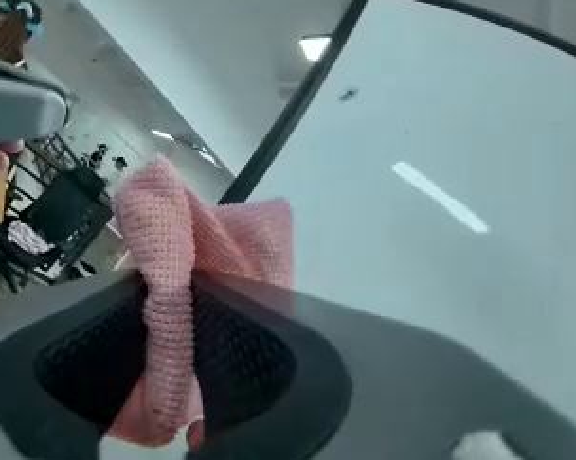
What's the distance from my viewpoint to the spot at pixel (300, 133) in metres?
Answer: 0.29
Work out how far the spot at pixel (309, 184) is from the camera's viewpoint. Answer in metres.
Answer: 0.28
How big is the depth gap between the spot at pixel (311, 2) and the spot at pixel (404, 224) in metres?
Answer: 1.97
